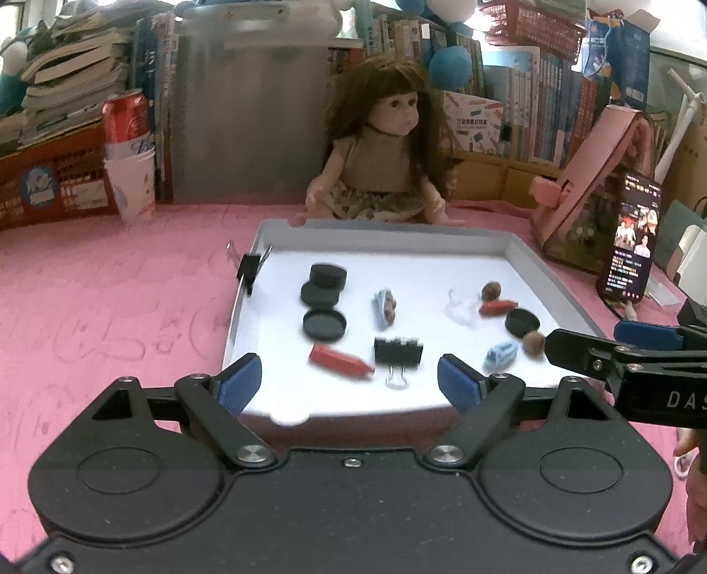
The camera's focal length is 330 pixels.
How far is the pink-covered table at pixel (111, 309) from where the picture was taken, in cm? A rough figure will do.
The pink-covered table at pixel (111, 309) sits about 24 centimetres away.
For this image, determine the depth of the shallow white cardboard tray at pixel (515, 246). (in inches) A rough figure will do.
Roughly 15 inches from the viewpoint.
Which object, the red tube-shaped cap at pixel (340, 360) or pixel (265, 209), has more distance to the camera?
Pixel (265, 209) is further.
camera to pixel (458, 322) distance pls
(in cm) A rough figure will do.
Somewhere near 28 centimetres.
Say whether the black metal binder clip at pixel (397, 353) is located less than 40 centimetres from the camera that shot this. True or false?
True
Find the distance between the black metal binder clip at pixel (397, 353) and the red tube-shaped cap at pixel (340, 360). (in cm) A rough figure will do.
Roughly 4 centimetres in a straight line.
